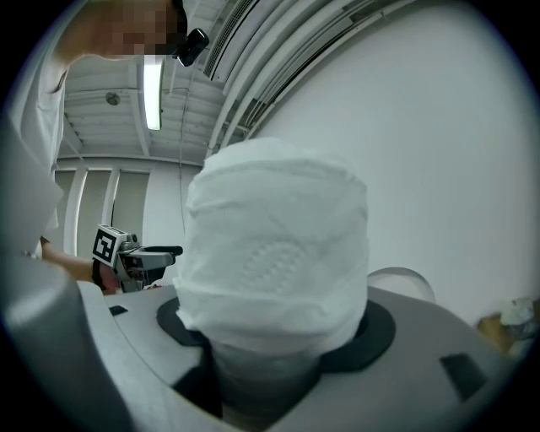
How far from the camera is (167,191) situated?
208.8cm

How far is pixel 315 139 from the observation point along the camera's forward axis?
0.786 metres

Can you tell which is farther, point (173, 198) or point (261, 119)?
point (173, 198)

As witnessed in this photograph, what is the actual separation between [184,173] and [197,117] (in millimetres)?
1291

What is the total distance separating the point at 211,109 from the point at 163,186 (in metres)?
1.708

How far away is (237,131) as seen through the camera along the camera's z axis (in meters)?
1.898

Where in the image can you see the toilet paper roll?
[274, 254]

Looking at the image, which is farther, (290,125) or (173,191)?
(173,191)

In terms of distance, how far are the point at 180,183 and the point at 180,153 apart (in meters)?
0.606

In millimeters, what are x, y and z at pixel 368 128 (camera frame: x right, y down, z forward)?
(508, -445, 492)

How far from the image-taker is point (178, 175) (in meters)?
2.295

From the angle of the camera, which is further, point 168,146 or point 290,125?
point 168,146

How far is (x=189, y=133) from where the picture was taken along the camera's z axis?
178.0cm

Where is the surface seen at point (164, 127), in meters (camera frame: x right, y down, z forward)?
(-1.745, -1.424, 1.497)

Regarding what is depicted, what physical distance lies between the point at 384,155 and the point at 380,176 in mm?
105

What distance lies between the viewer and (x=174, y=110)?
127.8cm

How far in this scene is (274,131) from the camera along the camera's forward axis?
1210mm

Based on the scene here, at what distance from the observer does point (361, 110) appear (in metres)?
0.504
